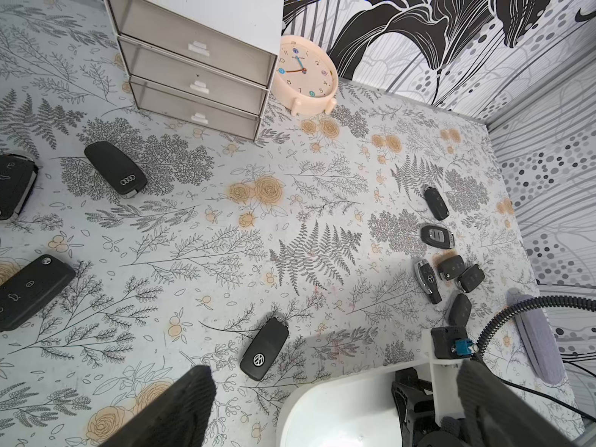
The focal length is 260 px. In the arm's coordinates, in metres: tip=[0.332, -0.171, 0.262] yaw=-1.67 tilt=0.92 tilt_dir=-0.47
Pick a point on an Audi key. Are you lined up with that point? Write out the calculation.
Audi key: pixel (121, 173)
Spot straight below the gripper: (241, 347)
Offset right in the picture ≈ -0.155 m
Offset up in the picture ≈ 0.174 m
Picture right, in the arm's axes = (cos(yaw), sin(yaw)) = (cos(-1.67), sin(-1.67)) = (-0.099, -0.995)
Picture up, in the arm's axes = (-sin(yaw), cos(yaw)) = (0.995, -0.099)
Move = offset right * picture right + offset up * picture up = -0.155 * (-0.099, -0.995) + 0.174 * (0.995, -0.099) = (0.188, 0.137) m
New position = tip + move = (0.332, -0.171) + (0.188, 0.137) = (0.520, -0.034) m
Distance to move = sqrt(0.188^2 + 0.137^2) = 0.233 m
Lined up (within 0.02 m)? 0.233 >= 0.02, so no
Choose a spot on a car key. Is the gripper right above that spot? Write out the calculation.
Car key: pixel (262, 351)
Spot straight below the gripper: (241, 347)
Offset right in the picture ≈ 0.022 m
Offset up in the picture ≈ -0.004 m
Picture right, in the arm's axes = (cos(yaw), sin(yaw)) = (cos(-1.67), sin(-1.67)) = (-0.099, -0.995)
Picture up, in the arm's axes = (-sin(yaw), cos(yaw)) = (0.995, -0.099)
Move = offset right * picture right + offset up * picture up = 0.022 * (-0.099, -0.995) + (-0.004) * (0.995, -0.099) = (-0.006, -0.021) m
New position = tip + move = (0.332, -0.171) + (-0.006, -0.021) = (0.326, -0.192) m
Distance to move = sqrt((-0.006)^2 + (-0.021)^2) = 0.022 m
Lined up (within 0.02 m)? 0.022 >= 0.02, so no
